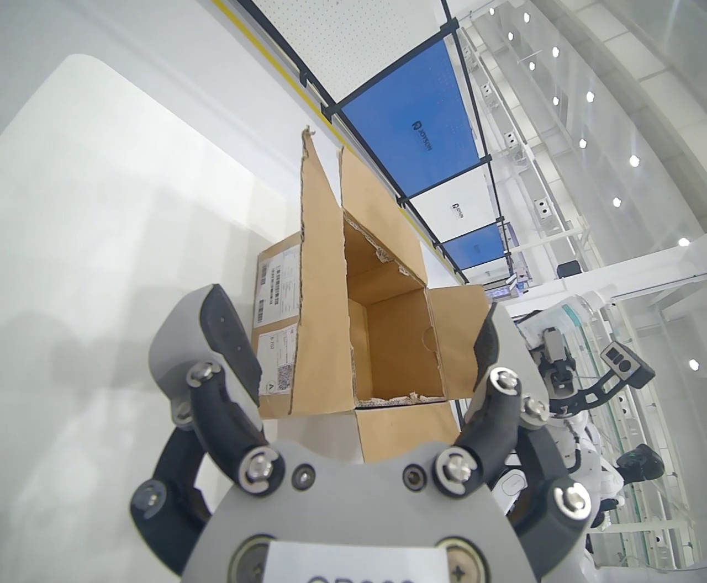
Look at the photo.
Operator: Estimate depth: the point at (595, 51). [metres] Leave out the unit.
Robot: 4.120
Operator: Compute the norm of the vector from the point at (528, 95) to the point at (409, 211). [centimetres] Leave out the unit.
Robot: 520.9
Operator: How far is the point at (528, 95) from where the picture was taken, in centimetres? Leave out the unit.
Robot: 569.8
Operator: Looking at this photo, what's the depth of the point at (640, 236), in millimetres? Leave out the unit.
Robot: 4545
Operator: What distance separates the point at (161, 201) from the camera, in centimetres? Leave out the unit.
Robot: 30.0
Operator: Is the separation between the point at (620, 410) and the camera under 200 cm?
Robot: No
